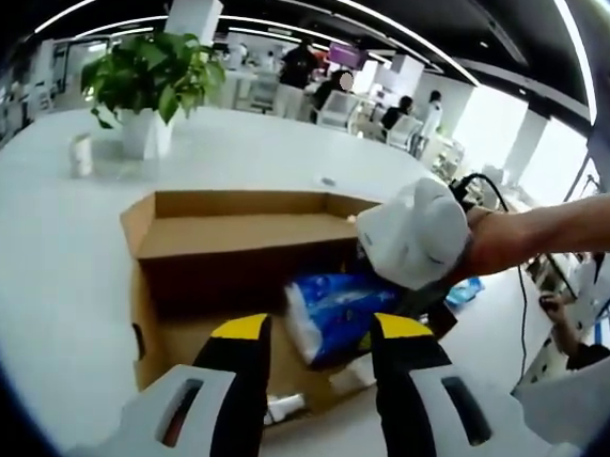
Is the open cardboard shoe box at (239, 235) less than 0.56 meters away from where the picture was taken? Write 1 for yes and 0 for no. 1
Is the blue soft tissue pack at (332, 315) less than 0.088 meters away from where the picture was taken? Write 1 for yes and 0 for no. 0
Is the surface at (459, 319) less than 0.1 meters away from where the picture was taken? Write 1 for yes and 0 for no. 0
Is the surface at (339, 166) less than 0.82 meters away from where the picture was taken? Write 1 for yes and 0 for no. 1
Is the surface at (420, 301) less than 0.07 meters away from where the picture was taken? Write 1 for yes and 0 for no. 0
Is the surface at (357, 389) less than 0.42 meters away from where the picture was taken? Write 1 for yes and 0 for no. 1
